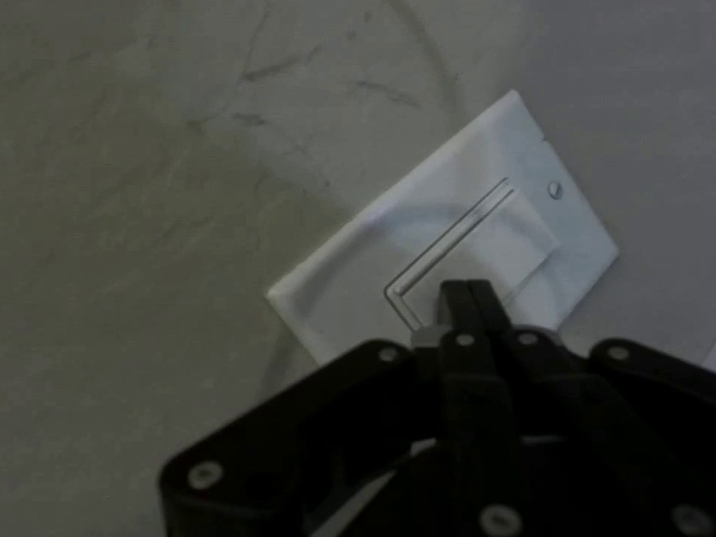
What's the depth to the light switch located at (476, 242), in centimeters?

The distance from the camera to the light switch located at (476, 242) is 19.2 centimeters.

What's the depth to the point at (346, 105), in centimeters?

The distance from the camera to the point at (346, 105) is 18.0 centimeters.

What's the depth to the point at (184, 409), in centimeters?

The distance from the camera to the point at (184, 409) is 15.5 centimeters.

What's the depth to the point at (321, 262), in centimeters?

The distance from the camera to the point at (321, 262) is 17.2 centimeters.

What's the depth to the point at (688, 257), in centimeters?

The distance from the camera to the point at (688, 257) is 24.1 centimeters.

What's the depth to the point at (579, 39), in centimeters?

The distance from the camera to the point at (579, 39) is 22.2 centimeters.

